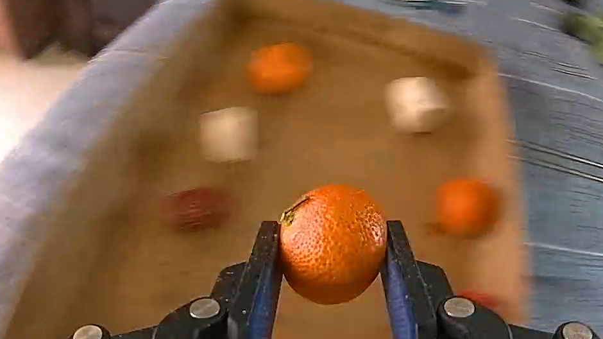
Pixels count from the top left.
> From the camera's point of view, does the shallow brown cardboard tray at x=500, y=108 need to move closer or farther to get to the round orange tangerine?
closer
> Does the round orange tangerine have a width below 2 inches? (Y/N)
Y
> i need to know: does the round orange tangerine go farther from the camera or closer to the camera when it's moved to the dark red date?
farther
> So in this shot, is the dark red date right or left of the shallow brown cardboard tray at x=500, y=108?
left
